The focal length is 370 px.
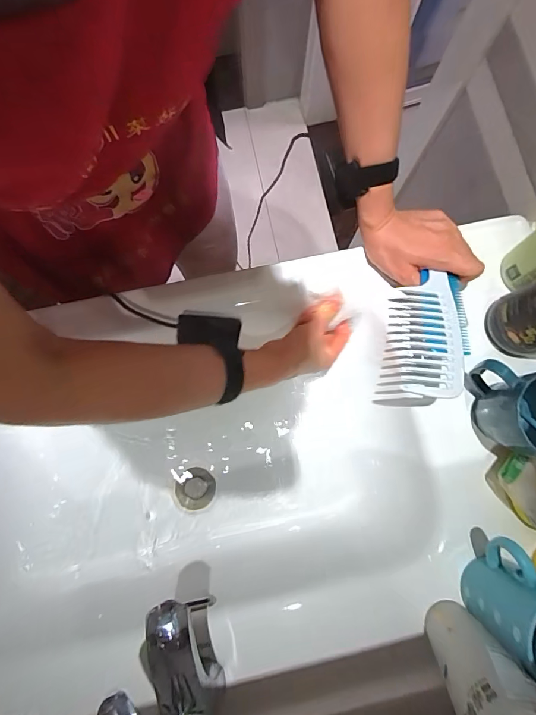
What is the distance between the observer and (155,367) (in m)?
0.312

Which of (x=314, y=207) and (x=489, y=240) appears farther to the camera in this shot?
(x=314, y=207)

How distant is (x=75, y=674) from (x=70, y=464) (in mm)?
258

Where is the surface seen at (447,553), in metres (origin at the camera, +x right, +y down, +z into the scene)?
(0.203, 0.221, 0.418)

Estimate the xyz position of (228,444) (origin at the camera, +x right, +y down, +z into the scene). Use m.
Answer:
(-0.061, 0.134, 0.566)

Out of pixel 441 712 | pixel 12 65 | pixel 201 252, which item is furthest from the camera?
pixel 201 252

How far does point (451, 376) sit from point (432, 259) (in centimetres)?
13.0

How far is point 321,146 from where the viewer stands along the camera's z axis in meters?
1.377

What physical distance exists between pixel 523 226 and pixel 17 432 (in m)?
0.763

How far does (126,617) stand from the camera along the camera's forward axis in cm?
49.4

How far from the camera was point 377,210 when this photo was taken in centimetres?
40.5

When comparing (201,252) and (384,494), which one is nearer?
(384,494)

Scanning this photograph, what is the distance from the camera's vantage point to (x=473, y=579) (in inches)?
15.24

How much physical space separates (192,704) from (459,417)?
1.301 feet

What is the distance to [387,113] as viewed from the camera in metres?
0.345

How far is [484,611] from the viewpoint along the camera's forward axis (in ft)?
1.168

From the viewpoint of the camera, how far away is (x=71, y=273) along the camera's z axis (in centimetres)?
47.6

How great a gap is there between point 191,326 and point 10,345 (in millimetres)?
197

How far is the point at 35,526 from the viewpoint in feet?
1.739

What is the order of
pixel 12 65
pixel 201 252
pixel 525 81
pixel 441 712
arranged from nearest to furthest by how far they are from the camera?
pixel 12 65 → pixel 441 712 → pixel 525 81 → pixel 201 252

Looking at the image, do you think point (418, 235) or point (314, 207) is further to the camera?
point (314, 207)

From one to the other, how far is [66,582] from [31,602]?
0.147 feet

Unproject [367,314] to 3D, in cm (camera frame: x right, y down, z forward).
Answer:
(13.4, -5.8, 49.5)
